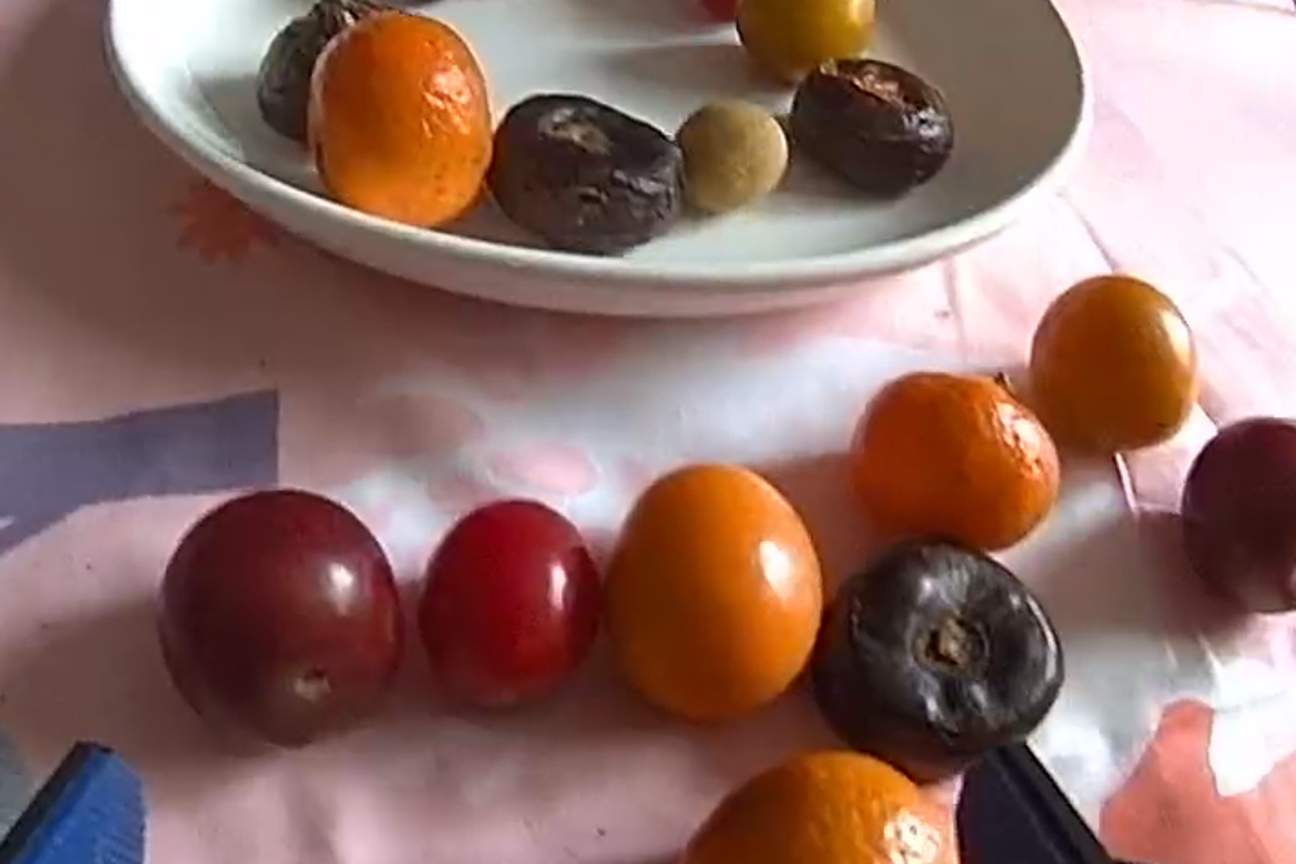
The gripper is over the red tomato-like fruit at pixel x=509, y=591 and must go to the dark fruit at pixel x=934, y=666. Which way across the image should it move, right or left? Answer: right
From the camera's view, does putting your hand on the right side of the red tomato-like fruit at pixel x=509, y=591 and pushing move the red tomato-like fruit at pixel x=509, y=591 toward the dark fruit at pixel x=934, y=666? Answer: no
